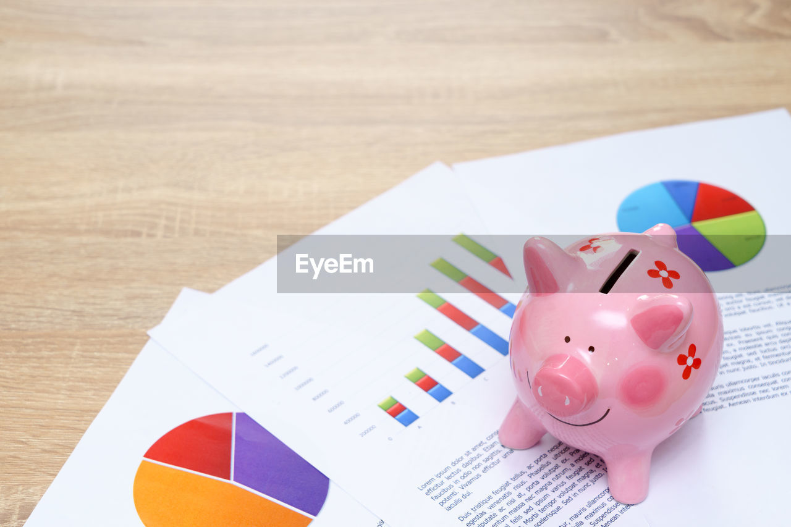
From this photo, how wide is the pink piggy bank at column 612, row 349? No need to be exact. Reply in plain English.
Probably around 0.08 m.

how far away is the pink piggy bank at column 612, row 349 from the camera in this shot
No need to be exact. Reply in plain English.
Roughly 0.45 m from the viewpoint.

